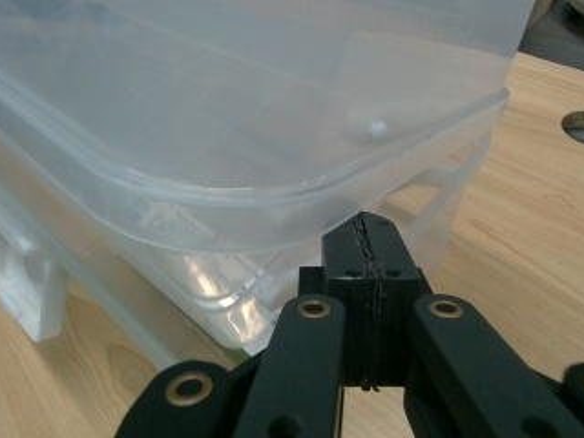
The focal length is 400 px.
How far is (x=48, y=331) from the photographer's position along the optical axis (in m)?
0.207

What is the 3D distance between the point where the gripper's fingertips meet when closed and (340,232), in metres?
0.004

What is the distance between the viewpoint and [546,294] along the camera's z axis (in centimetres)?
23.3

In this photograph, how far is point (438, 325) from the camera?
6.7 centimetres

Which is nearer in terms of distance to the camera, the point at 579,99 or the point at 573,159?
the point at 573,159

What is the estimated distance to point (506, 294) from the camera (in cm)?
23.6

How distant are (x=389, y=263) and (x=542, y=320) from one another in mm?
193

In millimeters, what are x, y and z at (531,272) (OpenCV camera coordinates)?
(154, 35, 244)

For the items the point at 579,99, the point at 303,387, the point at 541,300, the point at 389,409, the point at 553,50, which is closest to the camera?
the point at 303,387

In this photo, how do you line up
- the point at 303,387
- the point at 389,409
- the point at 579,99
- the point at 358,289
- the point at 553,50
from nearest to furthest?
the point at 303,387
the point at 358,289
the point at 389,409
the point at 579,99
the point at 553,50

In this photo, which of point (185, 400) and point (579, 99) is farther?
point (579, 99)

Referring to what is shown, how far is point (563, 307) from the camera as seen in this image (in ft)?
0.743

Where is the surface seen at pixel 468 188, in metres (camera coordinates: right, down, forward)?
(0.135, -0.023, 0.295)

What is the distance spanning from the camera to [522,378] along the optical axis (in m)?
0.053

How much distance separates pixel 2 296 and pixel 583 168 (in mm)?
398

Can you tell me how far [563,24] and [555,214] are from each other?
69.12 inches

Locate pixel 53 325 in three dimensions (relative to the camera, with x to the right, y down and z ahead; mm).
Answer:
(-120, 54, 209)

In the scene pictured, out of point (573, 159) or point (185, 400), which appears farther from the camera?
point (573, 159)

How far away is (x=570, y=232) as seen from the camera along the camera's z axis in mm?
259

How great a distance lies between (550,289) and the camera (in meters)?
0.235

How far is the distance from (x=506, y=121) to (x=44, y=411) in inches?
15.65

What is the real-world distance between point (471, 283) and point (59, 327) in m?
0.236

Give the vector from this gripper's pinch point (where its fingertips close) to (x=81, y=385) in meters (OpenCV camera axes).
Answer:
(-0.137, 0.089, 0.124)

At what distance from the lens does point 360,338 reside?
0.082m

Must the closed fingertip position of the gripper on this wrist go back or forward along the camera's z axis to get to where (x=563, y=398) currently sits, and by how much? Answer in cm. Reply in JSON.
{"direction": "back", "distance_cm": 5.6}

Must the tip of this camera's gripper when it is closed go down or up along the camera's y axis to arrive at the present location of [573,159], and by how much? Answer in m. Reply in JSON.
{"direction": "up", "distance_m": 0.054}
